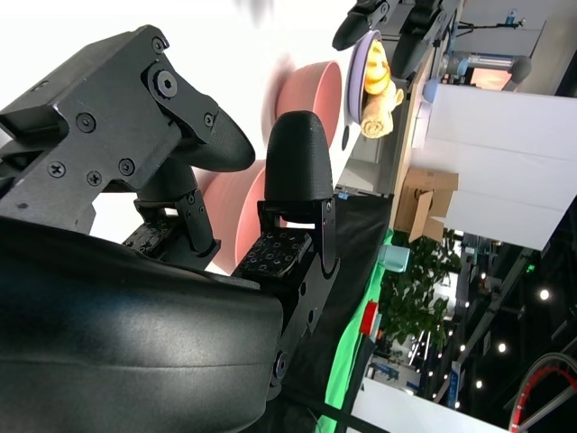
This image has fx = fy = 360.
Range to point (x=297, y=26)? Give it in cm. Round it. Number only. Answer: 41
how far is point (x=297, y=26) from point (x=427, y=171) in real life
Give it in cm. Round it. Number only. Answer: 190
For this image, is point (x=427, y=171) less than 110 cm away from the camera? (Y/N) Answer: N
